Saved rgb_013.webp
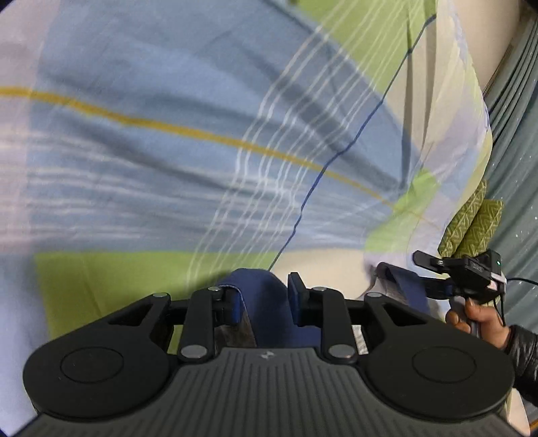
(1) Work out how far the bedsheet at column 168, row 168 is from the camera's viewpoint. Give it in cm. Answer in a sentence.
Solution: The estimated depth of the bedsheet at column 168, row 168 from the camera is 9.7 centimeters.
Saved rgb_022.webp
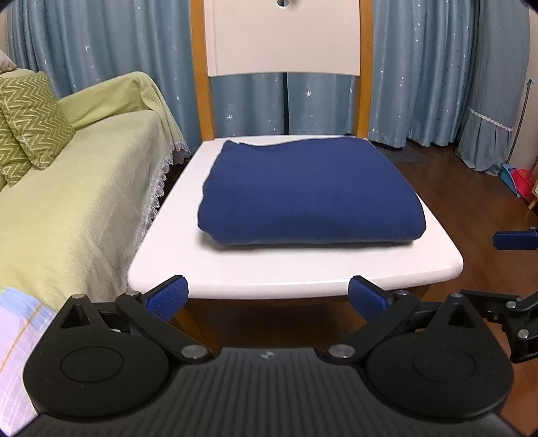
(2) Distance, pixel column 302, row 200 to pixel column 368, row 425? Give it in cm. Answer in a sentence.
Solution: The direct distance between pixel column 302, row 200 and pixel column 368, row 425 works out to 21.5 centimeters.
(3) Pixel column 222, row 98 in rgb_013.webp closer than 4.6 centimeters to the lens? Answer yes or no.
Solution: No.
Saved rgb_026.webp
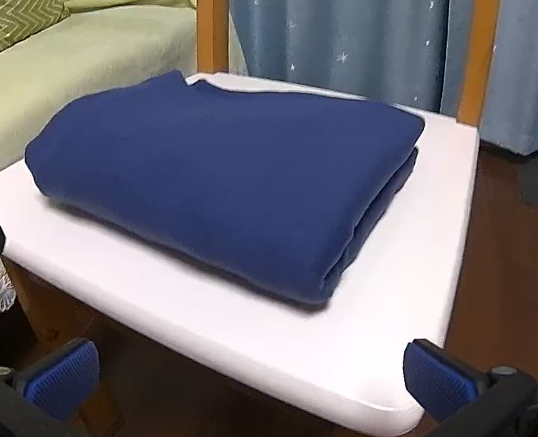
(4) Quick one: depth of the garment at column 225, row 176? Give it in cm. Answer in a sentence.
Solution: The camera is separated from the garment at column 225, row 176 by 26.9 centimeters.
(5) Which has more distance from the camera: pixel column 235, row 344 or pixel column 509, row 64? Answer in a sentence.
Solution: Between pixel column 509, row 64 and pixel column 235, row 344, the object deeper in the scene is pixel column 509, row 64.
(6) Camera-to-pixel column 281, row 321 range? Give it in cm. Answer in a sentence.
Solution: The camera is separated from pixel column 281, row 321 by 24.9 centimeters.
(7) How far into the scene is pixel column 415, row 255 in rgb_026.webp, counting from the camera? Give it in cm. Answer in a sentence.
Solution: Pixel column 415, row 255 in rgb_026.webp has a depth from the camera of 29.3 centimeters.
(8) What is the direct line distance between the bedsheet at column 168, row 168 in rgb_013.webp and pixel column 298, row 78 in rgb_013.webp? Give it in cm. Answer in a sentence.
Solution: The distance of the bedsheet at column 168, row 168 in rgb_013.webp from pixel column 298, row 78 in rgb_013.webp is about 6.9 centimeters.
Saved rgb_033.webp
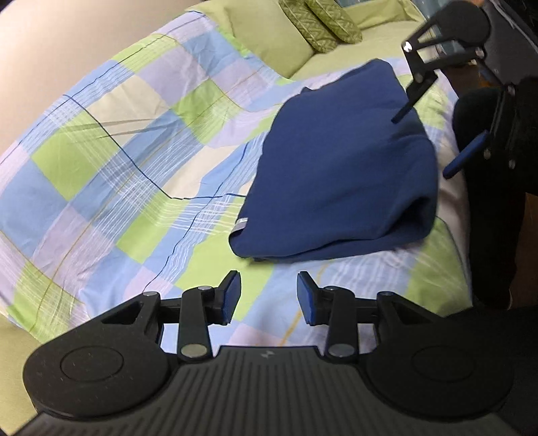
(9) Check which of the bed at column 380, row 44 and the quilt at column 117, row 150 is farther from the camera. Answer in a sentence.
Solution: Comparing the bed at column 380, row 44 with the quilt at column 117, row 150, the object at greater depth is the bed.
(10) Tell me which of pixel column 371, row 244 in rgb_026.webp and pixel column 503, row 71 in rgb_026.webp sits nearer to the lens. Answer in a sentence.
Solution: From the camera's viewpoint, the closer of pixel column 371, row 244 in rgb_026.webp and pixel column 503, row 71 in rgb_026.webp is pixel column 371, row 244 in rgb_026.webp.
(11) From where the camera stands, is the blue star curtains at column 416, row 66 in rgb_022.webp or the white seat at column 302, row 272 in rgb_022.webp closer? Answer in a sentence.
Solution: Of the white seat at column 302, row 272 in rgb_022.webp and the blue star curtains at column 416, row 66 in rgb_022.webp, the one nearer the lens is the white seat.
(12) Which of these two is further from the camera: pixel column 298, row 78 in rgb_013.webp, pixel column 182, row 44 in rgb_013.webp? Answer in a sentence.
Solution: Seen from the camera, of pixel column 298, row 78 in rgb_013.webp and pixel column 182, row 44 in rgb_013.webp the further one is pixel column 298, row 78 in rgb_013.webp.
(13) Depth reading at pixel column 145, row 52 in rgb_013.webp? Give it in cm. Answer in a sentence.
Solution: Pixel column 145, row 52 in rgb_013.webp sits 6.2 centimeters from the camera.
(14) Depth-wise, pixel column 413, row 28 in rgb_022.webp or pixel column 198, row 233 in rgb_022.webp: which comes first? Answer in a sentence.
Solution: Of pixel column 413, row 28 in rgb_022.webp and pixel column 198, row 233 in rgb_022.webp, the camera is closer to pixel column 198, row 233 in rgb_022.webp.
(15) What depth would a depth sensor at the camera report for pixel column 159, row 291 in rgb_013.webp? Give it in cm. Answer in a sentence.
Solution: The depth of pixel column 159, row 291 in rgb_013.webp is 13.5 centimeters.
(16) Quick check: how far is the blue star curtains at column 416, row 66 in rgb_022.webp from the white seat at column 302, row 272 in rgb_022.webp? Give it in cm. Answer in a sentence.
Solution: The 3D distance between the blue star curtains at column 416, row 66 in rgb_022.webp and the white seat at column 302, row 272 in rgb_022.webp comes to 168.1 centimeters.
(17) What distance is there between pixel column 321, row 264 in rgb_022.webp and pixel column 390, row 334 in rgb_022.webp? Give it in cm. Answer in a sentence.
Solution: The segment joining pixel column 321, row 264 in rgb_022.webp and pixel column 390, row 334 in rgb_022.webp has a length of 18.5 centimeters.
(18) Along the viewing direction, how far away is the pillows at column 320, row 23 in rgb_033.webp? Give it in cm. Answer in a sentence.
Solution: By my estimate, the pillows at column 320, row 23 in rgb_033.webp is 83.6 centimeters from the camera.
